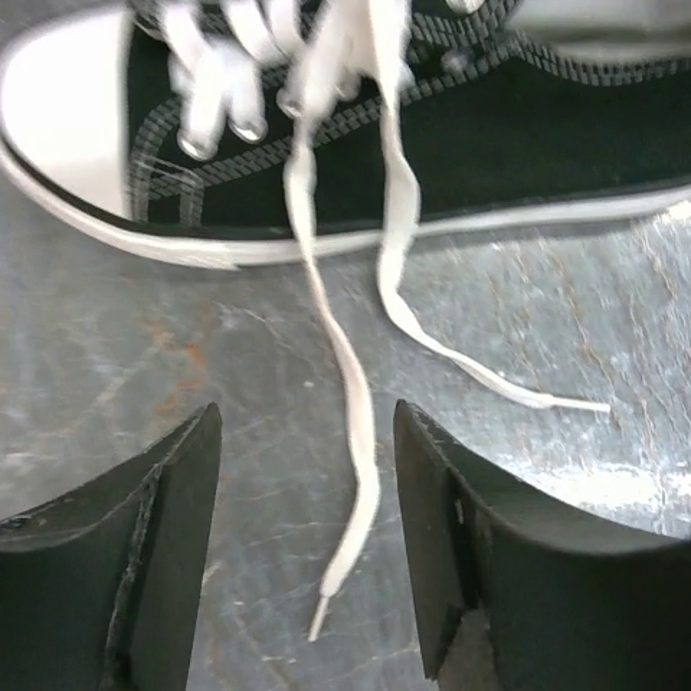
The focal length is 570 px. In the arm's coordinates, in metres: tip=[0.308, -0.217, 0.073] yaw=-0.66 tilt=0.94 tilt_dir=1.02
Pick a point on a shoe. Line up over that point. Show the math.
Shoe: pixel (108, 107)
Spot straight below the gripper: (334, 405)
Gap right in the image ~ -0.065 m
Gap up in the image ~ 0.095 m
Image right, in the arm's axes = (cos(yaw), sin(yaw)) = (cos(-0.66), sin(-0.66)) = (0.790, -0.613)
Image up, in the arm's axes = (-sin(yaw), cos(yaw)) = (0.613, 0.790)
Move = gap right * image right + gap up * image up = -0.065 * (0.790, -0.613) + 0.095 * (0.613, 0.790) = (0.007, 0.115) m
New position = tip + move = (0.308, -0.217) + (0.007, 0.115) = (0.315, -0.102) m
Length of the move = sqrt(0.007**2 + 0.115**2) = 0.115 m
Lined up before moving (within 0.02 m)? 0.115 >= 0.02, so no
